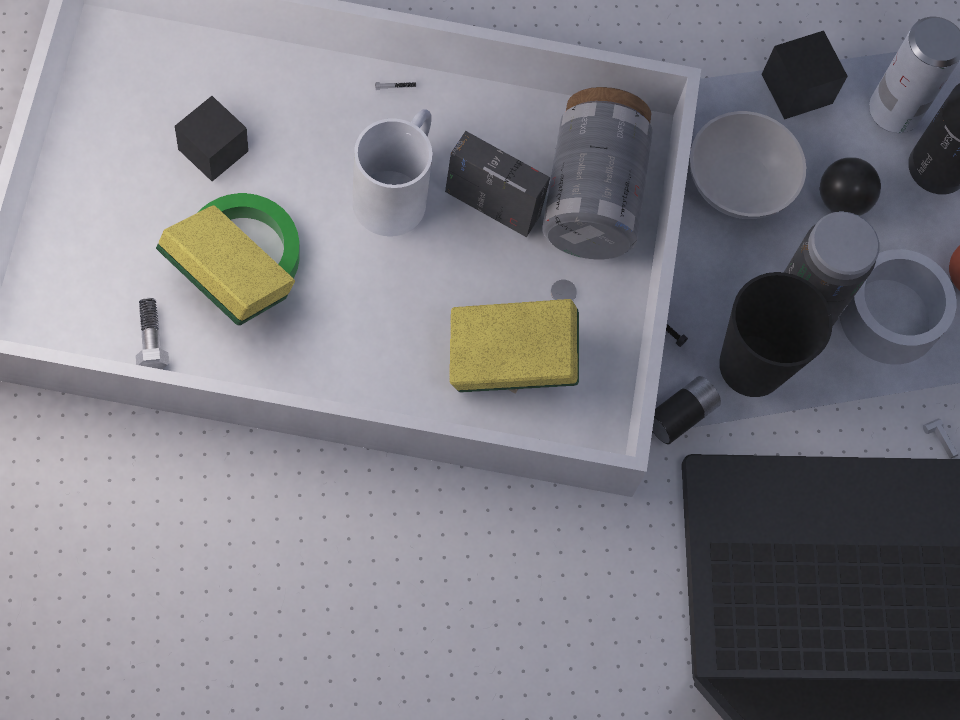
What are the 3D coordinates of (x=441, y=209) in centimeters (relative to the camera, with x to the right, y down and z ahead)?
(-3.6, -14.1, 165.1)

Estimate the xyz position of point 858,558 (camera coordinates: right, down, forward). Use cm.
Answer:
(33.3, 17.5, 155.3)

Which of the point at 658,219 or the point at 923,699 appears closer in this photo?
the point at 923,699

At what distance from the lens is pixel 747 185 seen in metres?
1.69

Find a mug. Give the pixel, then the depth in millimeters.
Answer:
(392,164), 1644 millimeters

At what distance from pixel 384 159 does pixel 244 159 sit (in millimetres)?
133

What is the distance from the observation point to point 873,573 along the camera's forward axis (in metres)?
1.55

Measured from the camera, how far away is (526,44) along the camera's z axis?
5.380ft

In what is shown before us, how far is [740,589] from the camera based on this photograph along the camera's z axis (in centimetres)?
153.3

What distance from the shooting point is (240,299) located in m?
1.52

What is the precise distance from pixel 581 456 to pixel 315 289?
0.983 ft

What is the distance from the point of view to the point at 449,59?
1682mm

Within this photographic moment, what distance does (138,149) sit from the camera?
5.403 feet

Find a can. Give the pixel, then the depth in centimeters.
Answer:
[916,74], 162.5 centimeters

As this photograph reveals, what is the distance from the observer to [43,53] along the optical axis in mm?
1593

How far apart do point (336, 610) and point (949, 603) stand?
1.753 feet

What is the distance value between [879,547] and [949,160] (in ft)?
1.22

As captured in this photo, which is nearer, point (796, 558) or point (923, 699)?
point (923, 699)

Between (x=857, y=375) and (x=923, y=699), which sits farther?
(x=857, y=375)
